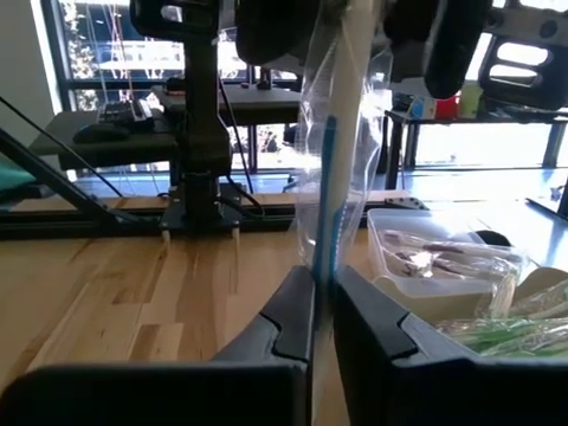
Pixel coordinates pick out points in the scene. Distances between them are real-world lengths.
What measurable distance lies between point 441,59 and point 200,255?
456 millimetres

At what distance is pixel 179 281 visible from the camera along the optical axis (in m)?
0.483

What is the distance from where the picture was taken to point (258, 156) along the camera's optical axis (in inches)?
144.15

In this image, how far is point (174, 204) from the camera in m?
0.651

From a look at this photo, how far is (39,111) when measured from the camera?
3.067 metres

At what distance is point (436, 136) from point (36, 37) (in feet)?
11.075

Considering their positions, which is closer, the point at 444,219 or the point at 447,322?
the point at 447,322

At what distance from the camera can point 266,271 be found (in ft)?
1.657

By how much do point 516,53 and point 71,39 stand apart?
146.73 inches

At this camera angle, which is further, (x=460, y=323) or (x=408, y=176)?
(x=408, y=176)

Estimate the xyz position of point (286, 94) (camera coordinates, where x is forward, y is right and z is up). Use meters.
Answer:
(1.228, 0.010, 0.379)

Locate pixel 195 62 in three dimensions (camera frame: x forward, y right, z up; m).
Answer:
(0.501, -0.114, 0.196)

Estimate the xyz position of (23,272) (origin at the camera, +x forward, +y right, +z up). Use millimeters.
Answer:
(497, -336, -77)

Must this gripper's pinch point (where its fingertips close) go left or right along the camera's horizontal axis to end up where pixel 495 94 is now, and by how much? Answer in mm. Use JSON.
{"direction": "right", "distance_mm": 81}

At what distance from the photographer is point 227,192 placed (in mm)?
667

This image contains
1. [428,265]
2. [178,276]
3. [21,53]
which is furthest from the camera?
[21,53]

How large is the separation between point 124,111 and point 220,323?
88.4cm

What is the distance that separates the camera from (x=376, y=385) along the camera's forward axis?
0.210ft

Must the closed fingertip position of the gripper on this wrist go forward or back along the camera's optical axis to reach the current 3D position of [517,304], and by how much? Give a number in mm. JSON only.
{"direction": "forward", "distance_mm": 220}

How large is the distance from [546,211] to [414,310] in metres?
3.155

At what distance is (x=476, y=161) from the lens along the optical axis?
11.860 ft

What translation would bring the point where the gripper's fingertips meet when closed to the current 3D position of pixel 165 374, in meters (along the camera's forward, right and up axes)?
(-0.074, -0.023, 0.004)

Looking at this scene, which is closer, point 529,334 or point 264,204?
point 529,334

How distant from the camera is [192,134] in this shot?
1.770 ft

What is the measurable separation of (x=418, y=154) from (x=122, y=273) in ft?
11.335

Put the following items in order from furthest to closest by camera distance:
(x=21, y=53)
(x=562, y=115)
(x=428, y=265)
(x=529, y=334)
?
(x=21, y=53) > (x=562, y=115) > (x=428, y=265) > (x=529, y=334)

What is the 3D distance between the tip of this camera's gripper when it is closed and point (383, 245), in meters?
0.364
